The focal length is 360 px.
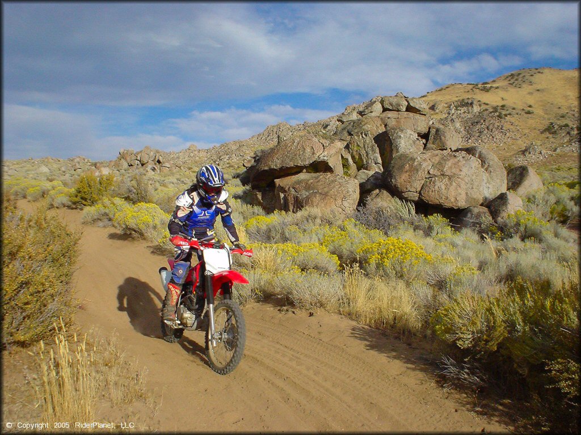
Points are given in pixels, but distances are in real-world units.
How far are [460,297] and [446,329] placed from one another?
1.67ft

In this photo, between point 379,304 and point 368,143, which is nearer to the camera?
point 379,304

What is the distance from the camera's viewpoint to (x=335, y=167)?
47.2ft

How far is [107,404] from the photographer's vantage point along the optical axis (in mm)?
3162

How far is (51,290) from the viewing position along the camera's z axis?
13.4 feet

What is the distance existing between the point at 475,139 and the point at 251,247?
43.9m

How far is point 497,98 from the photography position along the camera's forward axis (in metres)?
58.9

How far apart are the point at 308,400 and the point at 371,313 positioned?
2.01 meters

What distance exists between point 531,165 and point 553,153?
471 cm

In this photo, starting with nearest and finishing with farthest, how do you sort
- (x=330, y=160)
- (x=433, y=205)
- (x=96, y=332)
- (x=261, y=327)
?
(x=96, y=332), (x=261, y=327), (x=433, y=205), (x=330, y=160)

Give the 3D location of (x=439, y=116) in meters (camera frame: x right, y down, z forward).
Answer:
(20.66, -14.05, 49.66)

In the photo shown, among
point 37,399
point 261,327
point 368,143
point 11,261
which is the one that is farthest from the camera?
point 368,143

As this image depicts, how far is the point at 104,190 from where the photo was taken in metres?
16.8

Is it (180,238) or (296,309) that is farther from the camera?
(296,309)

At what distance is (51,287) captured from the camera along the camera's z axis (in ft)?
13.6

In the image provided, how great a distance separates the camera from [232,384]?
3.83 meters

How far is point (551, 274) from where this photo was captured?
5.99 meters

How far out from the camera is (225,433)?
3.04 meters

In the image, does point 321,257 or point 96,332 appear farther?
point 321,257

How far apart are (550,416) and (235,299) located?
4.50 m

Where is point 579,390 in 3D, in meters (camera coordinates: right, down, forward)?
(2.37, 1.42, 2.94)

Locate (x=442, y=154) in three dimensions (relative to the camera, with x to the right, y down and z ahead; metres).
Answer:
(5.25, -2.17, 12.38)

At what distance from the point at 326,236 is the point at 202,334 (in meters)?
4.26
